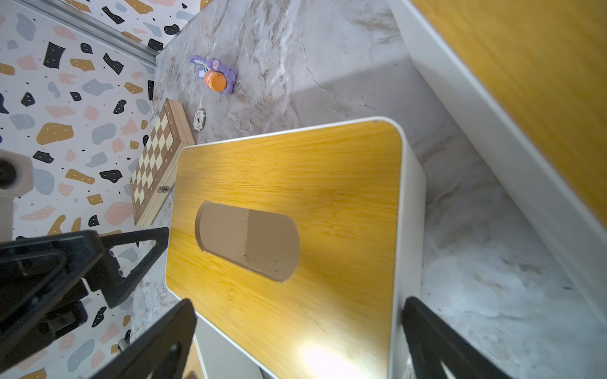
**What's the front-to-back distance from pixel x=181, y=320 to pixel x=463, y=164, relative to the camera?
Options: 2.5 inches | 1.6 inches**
2.5 inches

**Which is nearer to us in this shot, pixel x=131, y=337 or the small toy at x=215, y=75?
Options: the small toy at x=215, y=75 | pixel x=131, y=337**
the small toy at x=215, y=75

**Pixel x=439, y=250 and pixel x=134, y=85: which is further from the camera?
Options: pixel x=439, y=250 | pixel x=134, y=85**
pixel x=134, y=85

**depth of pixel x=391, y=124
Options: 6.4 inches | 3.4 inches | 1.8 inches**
3.4 inches

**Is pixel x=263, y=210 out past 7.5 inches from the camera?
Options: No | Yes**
No

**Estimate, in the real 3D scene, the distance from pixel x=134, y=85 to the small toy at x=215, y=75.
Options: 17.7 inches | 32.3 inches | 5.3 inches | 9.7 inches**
17.7 inches

